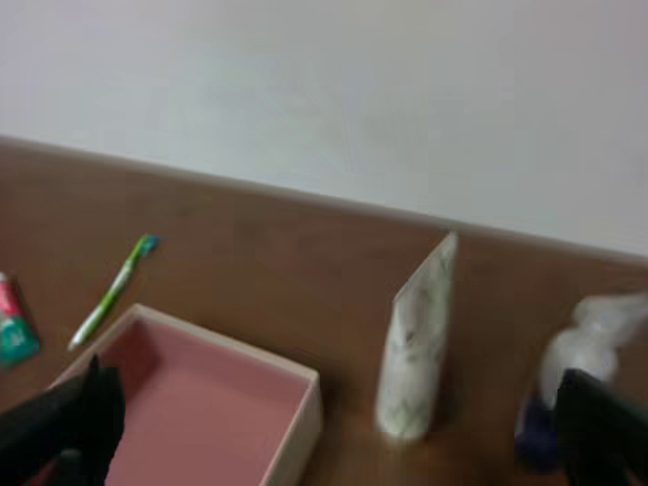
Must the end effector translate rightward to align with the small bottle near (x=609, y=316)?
Yes
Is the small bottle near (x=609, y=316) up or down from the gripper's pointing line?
Down
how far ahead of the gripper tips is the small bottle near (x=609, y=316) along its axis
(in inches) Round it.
7 inches
